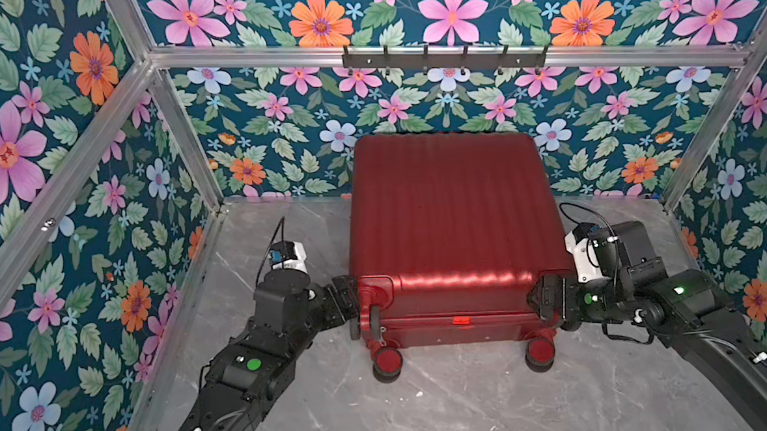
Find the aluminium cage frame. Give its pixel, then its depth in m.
(736, 55), 0.927 m
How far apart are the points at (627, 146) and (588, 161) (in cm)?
9.3
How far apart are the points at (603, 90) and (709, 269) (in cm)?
49.1
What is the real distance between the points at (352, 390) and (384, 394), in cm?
6.3
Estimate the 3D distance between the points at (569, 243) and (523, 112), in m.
0.448
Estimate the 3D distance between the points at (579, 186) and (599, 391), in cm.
54.4
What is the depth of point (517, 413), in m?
0.885
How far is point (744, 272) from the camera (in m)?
1.007
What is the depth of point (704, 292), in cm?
52.2
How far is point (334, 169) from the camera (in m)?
1.185
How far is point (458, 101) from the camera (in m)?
1.051
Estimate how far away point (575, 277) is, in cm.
68.8
